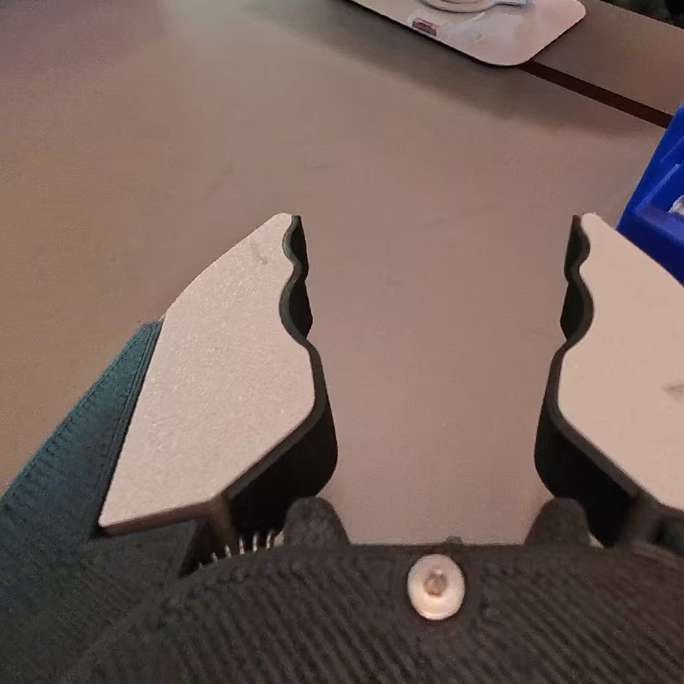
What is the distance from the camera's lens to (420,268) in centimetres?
26.4

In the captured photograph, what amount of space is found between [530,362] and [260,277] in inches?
6.72

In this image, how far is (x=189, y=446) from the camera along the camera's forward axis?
77 millimetres

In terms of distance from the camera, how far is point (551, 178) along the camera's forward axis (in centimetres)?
29.0

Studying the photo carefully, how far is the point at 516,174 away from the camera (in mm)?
294

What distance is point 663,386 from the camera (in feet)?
0.234

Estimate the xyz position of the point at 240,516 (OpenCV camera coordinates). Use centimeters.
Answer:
(-1.2, 2.1, 7.3)

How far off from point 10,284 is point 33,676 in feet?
0.853

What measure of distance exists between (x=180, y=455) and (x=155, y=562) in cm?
1.4

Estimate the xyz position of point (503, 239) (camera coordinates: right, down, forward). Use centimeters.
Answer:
(9.6, -6.1, 27.0)

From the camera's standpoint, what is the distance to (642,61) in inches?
13.80

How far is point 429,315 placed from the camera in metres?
0.250

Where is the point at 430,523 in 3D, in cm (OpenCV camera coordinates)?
(3.8, 6.9, 20.7)

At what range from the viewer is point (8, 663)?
0.062 m

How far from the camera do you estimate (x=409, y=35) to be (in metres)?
0.381
